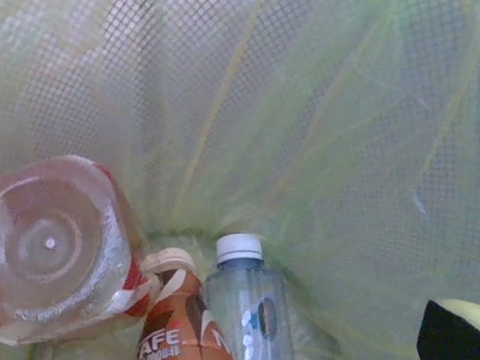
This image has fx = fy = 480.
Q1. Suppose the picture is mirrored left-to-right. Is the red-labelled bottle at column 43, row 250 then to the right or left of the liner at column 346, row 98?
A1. right

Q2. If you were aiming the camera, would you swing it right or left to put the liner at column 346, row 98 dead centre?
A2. right

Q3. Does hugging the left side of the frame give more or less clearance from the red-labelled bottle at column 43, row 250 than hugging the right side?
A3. less

